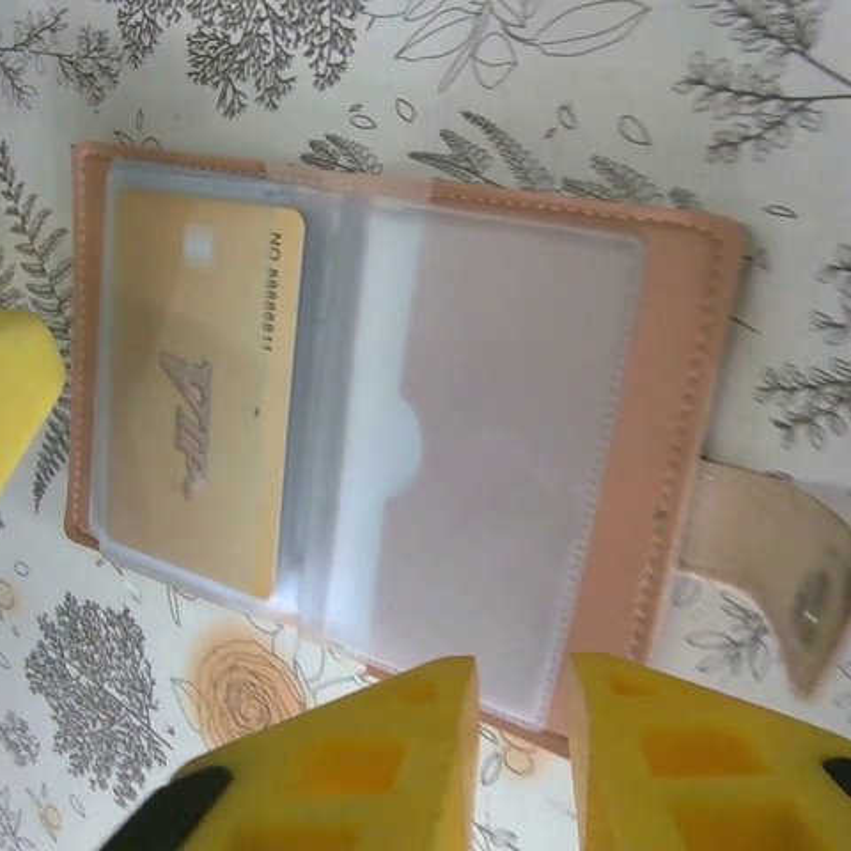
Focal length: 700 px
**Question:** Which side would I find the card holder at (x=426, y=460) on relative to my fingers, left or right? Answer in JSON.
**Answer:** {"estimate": "left"}

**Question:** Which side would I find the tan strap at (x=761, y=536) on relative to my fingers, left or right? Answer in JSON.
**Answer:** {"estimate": "right"}

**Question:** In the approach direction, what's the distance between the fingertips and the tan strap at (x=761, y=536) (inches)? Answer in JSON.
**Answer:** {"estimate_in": 1.3}

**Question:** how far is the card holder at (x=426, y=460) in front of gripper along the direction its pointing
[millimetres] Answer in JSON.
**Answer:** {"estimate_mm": 54}

